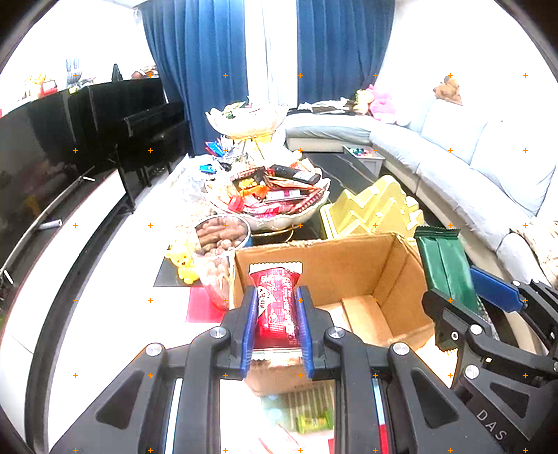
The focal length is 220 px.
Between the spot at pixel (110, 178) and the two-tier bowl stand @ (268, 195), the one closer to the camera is the two-tier bowl stand @ (268, 195).
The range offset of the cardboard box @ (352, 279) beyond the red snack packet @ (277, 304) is 0.208 meters.
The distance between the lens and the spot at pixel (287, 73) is 1.917 meters.
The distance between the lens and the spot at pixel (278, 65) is 1.837 meters.
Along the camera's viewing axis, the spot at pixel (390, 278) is 0.301 meters out.
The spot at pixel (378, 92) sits 1.885 meters from the camera.
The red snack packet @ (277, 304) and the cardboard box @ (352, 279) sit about 0.241 meters from each other.
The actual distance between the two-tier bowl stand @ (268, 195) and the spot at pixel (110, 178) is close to 1.351 meters.
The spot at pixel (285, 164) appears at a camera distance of 0.568 meters.
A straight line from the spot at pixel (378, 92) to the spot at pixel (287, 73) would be 1.075 meters long.
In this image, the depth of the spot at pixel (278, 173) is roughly 0.518 meters.
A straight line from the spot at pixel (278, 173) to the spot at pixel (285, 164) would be 0.068 meters long.
